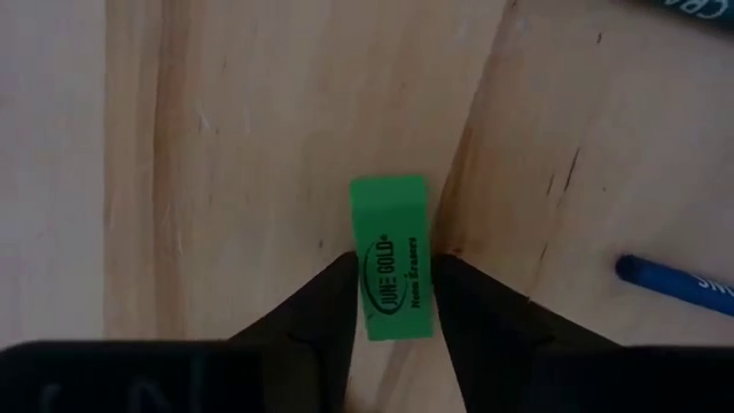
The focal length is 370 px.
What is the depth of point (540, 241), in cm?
10.4
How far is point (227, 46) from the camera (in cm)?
8.9
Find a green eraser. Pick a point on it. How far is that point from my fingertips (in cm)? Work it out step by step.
Where the fingertips would meet: pixel (403, 274), depth ≈ 11.0 cm
Green eraser: pixel (388, 199), depth ≈ 9.6 cm
Ahead = object depth - fingertip depth = 9.6 - 11.0 = -1.4 cm
Right of the fingertips ≈ -0.5 cm
Down from the fingertips ≈ -2.2 cm
Total distance = sqrt(ahead^2 + right^2 + down^2) = sqrt((-1.4)^2 + (-0.5)^2 + (-2.2)^2) = 2.7 cm
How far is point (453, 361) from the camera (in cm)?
9.1
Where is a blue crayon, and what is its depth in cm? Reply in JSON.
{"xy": [707, 293], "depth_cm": 10.3}
